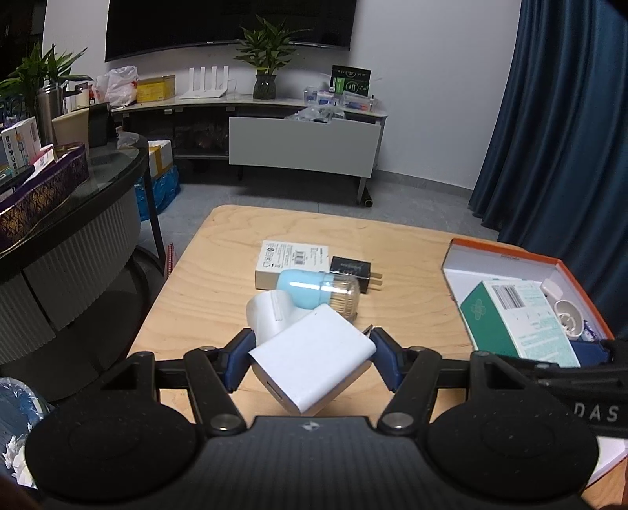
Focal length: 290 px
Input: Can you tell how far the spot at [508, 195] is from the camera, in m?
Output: 1.240 m or so.
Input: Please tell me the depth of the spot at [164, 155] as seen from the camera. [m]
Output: It's roughly 1.075 m from the lens.
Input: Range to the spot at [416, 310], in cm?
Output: That's 30.3 cm.
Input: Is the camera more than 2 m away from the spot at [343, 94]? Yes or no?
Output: no
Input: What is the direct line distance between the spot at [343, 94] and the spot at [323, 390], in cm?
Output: I'd say 141.3 cm.
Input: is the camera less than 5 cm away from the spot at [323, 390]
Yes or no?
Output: no
